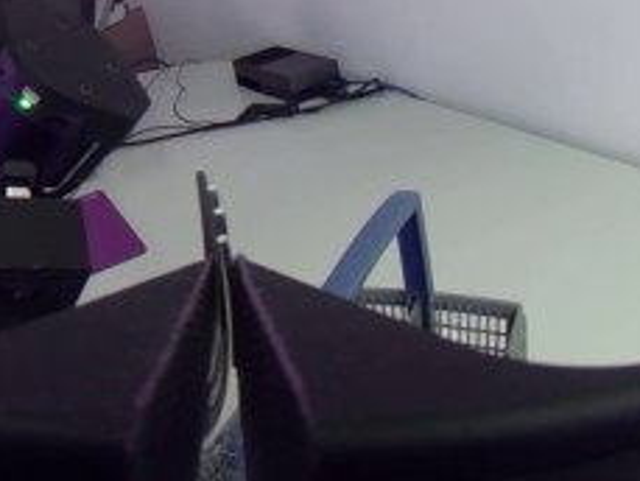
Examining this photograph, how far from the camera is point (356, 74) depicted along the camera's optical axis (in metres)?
1.229

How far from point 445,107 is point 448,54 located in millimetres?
89

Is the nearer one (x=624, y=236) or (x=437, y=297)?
(x=437, y=297)

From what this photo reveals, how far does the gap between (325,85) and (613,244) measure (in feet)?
2.314

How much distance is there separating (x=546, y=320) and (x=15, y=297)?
0.488 meters

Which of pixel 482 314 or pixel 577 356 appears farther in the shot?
pixel 577 356

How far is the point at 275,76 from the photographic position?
1.179 meters

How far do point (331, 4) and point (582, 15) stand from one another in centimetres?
59.4

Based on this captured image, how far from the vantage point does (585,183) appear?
2.452 feet

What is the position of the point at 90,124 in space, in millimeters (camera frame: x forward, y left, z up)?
(220, 84, 41)

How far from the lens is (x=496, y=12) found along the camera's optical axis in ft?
2.806

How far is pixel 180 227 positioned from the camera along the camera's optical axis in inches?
33.02

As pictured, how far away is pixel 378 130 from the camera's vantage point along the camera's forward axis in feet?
3.293

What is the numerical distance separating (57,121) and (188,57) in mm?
1889

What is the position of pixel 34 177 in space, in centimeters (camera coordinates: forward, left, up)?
(20.9, 10.1, 2.0)

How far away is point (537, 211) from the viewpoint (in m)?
0.718

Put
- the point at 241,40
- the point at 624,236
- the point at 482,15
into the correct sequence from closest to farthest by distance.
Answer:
the point at 624,236 → the point at 482,15 → the point at 241,40

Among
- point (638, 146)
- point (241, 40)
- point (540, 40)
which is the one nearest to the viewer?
point (638, 146)

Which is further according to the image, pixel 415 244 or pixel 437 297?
pixel 437 297

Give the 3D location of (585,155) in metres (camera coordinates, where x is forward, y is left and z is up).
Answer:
(0.806, -0.362, 0.100)

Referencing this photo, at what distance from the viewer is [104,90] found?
0.226 m

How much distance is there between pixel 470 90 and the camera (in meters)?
0.978

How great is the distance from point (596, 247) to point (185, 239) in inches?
19.69
